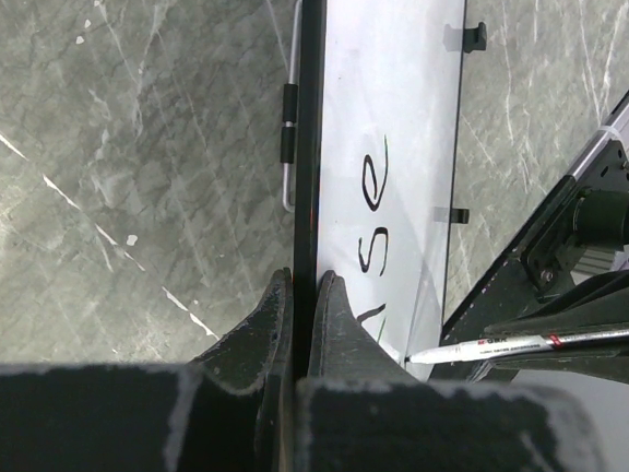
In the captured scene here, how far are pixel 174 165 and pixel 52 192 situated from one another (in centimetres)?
7.2

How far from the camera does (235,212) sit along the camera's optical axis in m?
0.335

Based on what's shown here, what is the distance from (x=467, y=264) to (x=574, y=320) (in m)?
0.233

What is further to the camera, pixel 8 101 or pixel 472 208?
pixel 472 208

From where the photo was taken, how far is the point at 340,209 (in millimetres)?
152

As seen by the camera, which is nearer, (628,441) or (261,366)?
(261,366)

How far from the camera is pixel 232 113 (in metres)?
0.323

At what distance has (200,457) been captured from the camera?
0.045m

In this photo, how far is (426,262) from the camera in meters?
0.270

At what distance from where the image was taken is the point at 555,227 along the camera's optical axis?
49.2 centimetres

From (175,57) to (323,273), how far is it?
22.4 cm

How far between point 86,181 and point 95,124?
3.5 centimetres

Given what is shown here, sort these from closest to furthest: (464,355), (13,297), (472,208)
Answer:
(464,355), (13,297), (472,208)

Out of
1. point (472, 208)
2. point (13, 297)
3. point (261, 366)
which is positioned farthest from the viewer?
point (472, 208)

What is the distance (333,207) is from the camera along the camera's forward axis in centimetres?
14.7

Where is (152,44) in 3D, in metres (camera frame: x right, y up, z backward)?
(-0.100, 0.119, -0.294)

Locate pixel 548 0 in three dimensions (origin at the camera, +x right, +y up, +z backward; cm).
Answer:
(23.4, 23.5, -45.5)

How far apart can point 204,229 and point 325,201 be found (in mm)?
202

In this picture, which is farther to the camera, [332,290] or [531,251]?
[531,251]

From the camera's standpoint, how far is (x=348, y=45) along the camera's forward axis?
14.8 centimetres

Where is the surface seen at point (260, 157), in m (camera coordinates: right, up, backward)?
(-0.038, 0.056, -0.338)

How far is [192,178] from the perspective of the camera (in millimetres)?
318

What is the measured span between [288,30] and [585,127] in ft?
1.213
